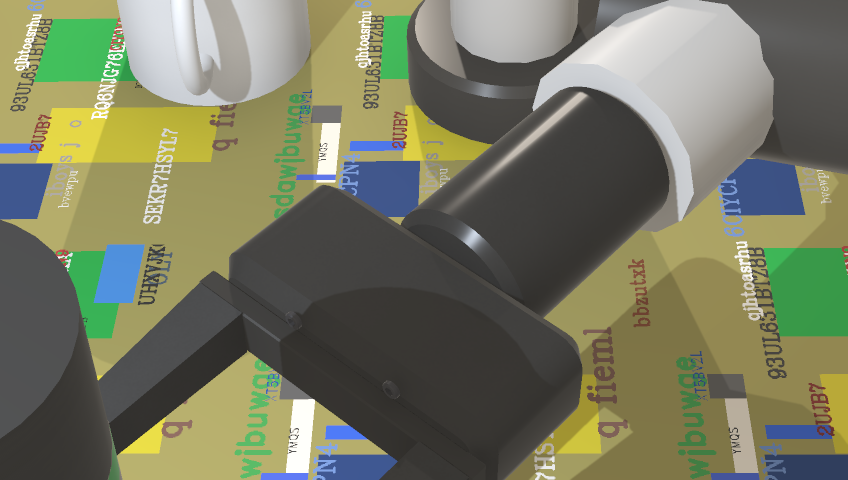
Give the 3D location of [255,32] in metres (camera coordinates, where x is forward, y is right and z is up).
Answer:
(0.751, -0.078, 0.097)

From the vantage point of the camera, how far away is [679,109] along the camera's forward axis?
0.454 meters

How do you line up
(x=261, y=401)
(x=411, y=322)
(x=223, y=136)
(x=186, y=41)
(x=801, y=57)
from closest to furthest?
(x=411, y=322) < (x=801, y=57) < (x=261, y=401) < (x=186, y=41) < (x=223, y=136)

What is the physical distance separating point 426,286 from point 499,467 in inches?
2.04

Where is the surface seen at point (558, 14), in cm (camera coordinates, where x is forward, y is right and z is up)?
(72.3, 6.0, 10.1)

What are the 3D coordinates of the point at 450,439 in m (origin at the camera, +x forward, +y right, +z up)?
(0.397, 0.007, -0.049)

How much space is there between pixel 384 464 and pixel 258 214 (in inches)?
6.00

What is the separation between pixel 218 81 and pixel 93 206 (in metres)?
0.088

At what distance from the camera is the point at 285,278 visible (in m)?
0.422

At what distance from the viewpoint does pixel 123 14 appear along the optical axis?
2.502 ft

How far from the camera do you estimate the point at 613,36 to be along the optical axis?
47.2 centimetres

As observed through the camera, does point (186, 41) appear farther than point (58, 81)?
No

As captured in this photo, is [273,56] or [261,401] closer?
[261,401]

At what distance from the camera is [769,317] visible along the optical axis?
0.664 meters

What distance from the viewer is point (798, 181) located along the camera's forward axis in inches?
28.44

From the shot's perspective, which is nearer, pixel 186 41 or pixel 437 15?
pixel 186 41

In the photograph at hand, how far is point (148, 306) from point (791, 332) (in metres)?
0.266

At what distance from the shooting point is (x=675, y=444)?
2.027 feet

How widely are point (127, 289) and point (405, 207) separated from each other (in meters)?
0.127

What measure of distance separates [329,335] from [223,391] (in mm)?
240

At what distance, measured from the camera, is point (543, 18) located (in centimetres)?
71.9

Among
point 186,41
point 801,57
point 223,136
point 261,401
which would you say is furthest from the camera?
point 223,136

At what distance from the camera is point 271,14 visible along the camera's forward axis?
2.466 ft
